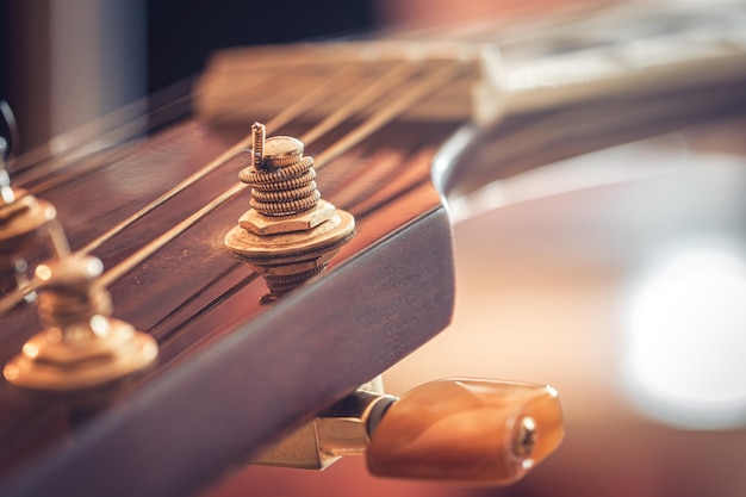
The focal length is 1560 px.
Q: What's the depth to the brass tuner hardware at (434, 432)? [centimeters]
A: approximately 15 cm
